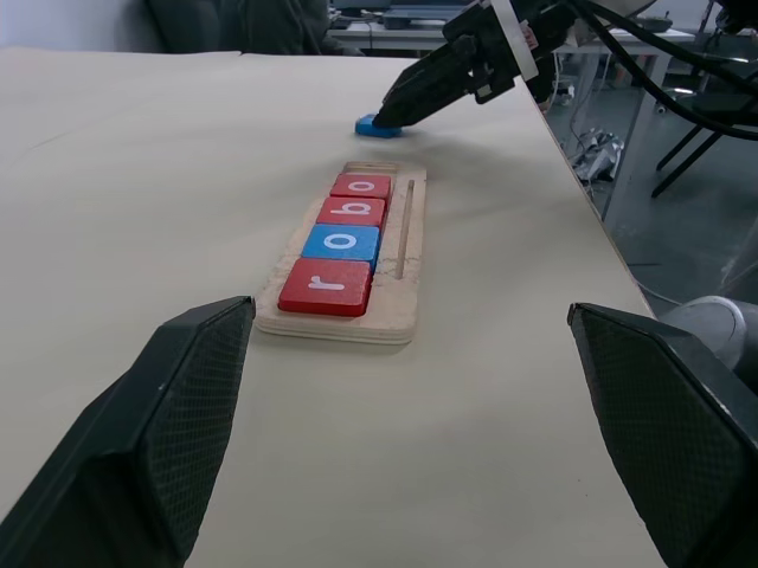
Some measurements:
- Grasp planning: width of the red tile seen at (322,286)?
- 0.030 metres
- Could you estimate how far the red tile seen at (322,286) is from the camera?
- 0.166 metres
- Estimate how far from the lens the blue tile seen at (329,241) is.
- 0.193 metres
